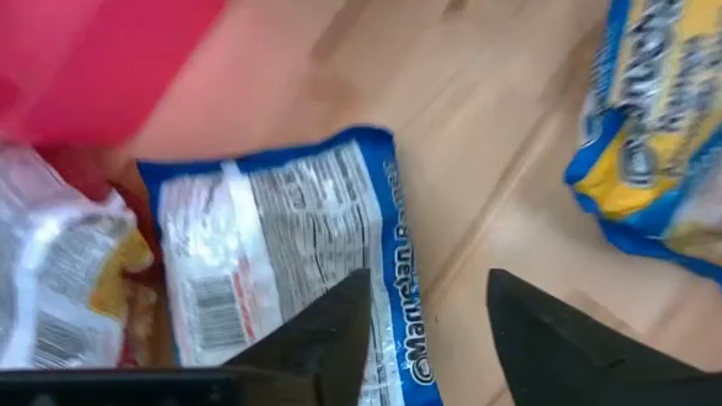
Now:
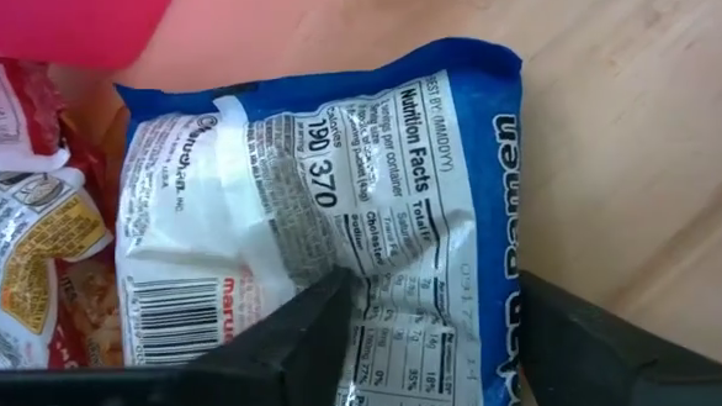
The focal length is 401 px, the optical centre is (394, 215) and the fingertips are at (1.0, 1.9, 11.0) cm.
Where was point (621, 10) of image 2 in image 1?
[441, 102]
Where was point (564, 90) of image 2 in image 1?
[418, 144]
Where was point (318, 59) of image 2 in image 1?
[279, 133]
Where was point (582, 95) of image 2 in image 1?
[427, 146]
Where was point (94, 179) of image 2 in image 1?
[140, 218]
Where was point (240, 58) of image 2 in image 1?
[223, 133]
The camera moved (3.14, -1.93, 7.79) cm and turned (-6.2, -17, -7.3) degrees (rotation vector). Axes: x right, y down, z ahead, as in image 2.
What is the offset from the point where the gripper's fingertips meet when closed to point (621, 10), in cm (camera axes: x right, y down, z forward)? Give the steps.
Match in image 1: (441, 102)
Lens distortion: small
With the camera's turn undone = (441, 102) rotated by (6.2, 17, 7.3) degrees = (594, 56)
Disparity in y = 56 − 10 = 46 px
Pixels from centre = 56 − 215 = -159 px
Depth = (focal length × move down − pixels from centre × move ahead) ÷ disparity = (401 × (-1.93) − (-159) × 7.79) ÷ 46 = (-773.93 − (-1238.61)) ÷ 46 = 464.68 ÷ 46 = 10.1 cm
Right of the camera = (x − centre x) × depth ÷ focal length = (621 − 394) × 10.1 ÷ 401 = 5.7 cm
Down from the camera = (y − centre y) × depth ÷ focal length = (10 − 215) × 10.1 ÷ 401 = -5.2 cm
Offset = (right, down, depth) − fingertips = (5.7, -5.2, 10.1) − (1.0, 1.9, 11.0) = (4.7, -7.1, -0.9) cm
Between the fingers? no
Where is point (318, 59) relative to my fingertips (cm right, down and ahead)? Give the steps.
Match in image 1: (279, 133)
Lens distortion: small
With the camera's turn undone = (279, 133) rotated by (6.2, 17, 7.3) degrees = (413, 84)
Disparity in x = 413 − 318 = 95 px
Pixels from centre = 413 − 394 = 19 px
Depth = (focal length × move right − pixels from centre × move ahead) ÷ disparity = (401 × 3.14 − 19 × 7.79) ÷ 95 = (1259.14 − 148.01) ÷ 95 = 1111.13 ÷ 95 = 11.7 cm
Right of the camera = (x − centre x) × depth ÷ focal length = (318 − 394) × 11.7 ÷ 401 = -2.2 cm
Down from the camera = (y − centre y) × depth ÷ focal length = (59 − 215) × 11.7 ÷ 401 = -4.6 cm
Offset = (right, down, depth) − fingertips = (-2.2, -4.6, 11.7) − (1.0, 1.9, 11.0) = (-3.2, -6.5, 0.7) cm
Between the fingers? no
